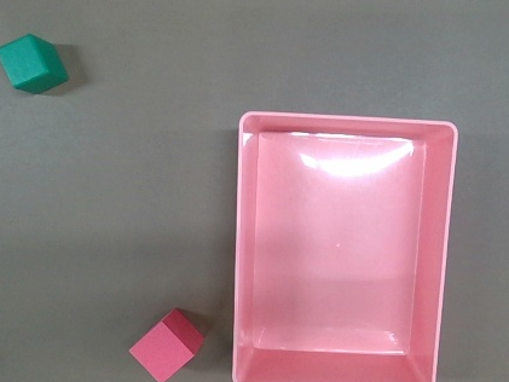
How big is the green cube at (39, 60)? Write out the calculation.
Physical size ~ 6.5 cm
Opposite edges: (8, 75), (57, 52)
Apparent size = sqrt((57 - 8)**2 + (75 - 52)**2) = 54 px
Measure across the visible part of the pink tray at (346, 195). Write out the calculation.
Physical size ~ 24.5 cm
Opposite edges: (236, 249), (445, 260)
Apparent size = sqrt((445 - 236)**2 + (260 - 249)**2) = 209 px
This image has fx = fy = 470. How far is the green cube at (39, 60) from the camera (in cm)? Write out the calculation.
Distance = focal length * physical size / apparent size = 470 * 6.5 / 54 = 56.6 cm
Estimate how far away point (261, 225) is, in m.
0.624
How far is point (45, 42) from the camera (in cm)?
57.3
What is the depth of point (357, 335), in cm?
64.5
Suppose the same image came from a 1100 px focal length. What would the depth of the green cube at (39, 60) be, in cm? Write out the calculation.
Distance = focal length * physical size / apparent size = 1100 * 6.5 / 54 = 132.4 cm
